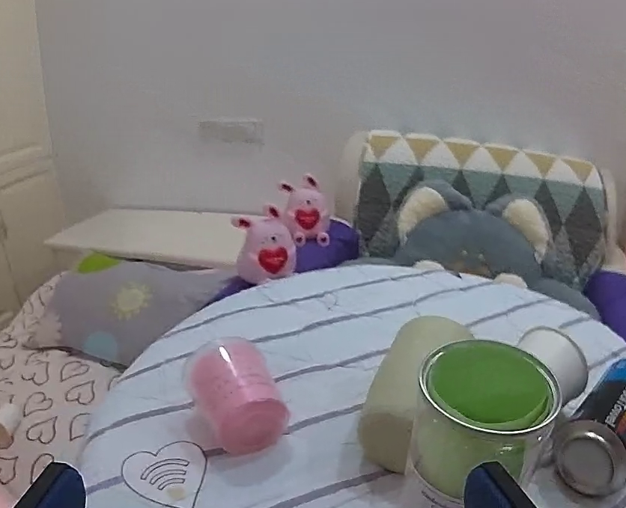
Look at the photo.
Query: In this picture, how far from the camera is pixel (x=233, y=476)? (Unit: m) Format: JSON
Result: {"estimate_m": 0.288}
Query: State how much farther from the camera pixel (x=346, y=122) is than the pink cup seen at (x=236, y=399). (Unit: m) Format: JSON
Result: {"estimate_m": 1.076}
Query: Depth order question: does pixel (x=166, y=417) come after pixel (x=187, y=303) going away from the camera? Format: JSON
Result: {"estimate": false}
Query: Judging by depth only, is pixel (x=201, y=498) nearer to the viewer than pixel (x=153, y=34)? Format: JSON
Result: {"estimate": true}
